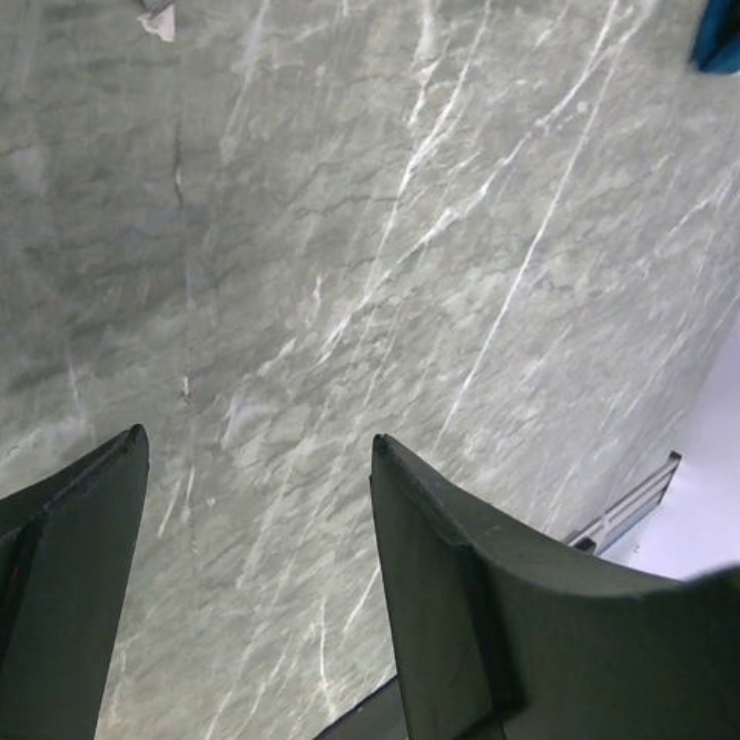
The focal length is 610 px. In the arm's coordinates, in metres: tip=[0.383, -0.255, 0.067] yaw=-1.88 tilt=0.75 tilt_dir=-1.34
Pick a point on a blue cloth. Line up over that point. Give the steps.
Blue cloth: at (737, 26)
Spot straight below the gripper: (155, 361)
Error right in the picture: about 0.326 m
Error up in the picture: about 0.091 m
Picture right, in the arm's axes = (cos(yaw), sin(yaw)) = (cos(-1.88), sin(-1.88)) = (-0.304, -0.953)
Picture up, in the arm's axes = (-sin(yaw), cos(yaw)) = (0.953, -0.304)
Move = error right * picture right + error up * picture up = 0.326 * (-0.304, -0.953) + 0.091 * (0.953, -0.304) = (-0.012, -0.338) m
New position = tip + move = (0.383, -0.255) + (-0.012, -0.338) = (0.371, -0.593) m
Distance to move = sqrt((-0.012)^2 + (-0.338)^2) = 0.338 m
Lined up before the move (within 0.02 m)? 0.338 >= 0.02, so no
